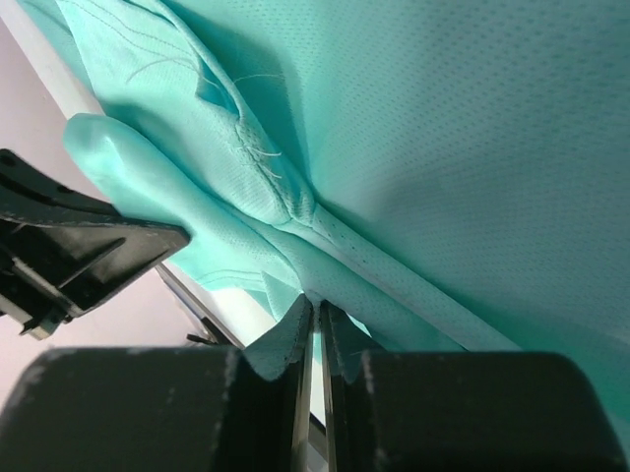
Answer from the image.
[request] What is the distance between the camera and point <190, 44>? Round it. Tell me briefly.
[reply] 12 centimetres or so.
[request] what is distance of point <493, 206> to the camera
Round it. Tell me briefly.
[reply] Approximately 9 centimetres.
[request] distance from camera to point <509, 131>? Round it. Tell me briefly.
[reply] Estimated at 7 centimetres.
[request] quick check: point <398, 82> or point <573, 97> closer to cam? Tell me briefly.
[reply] Point <573, 97>, by the look of it.
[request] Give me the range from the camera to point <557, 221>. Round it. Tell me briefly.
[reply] Estimated at 8 centimetres.
